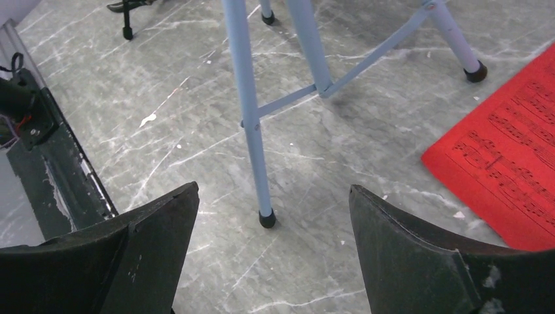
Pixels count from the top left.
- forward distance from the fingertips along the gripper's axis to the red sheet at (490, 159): 0.106 m
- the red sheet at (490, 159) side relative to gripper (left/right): right
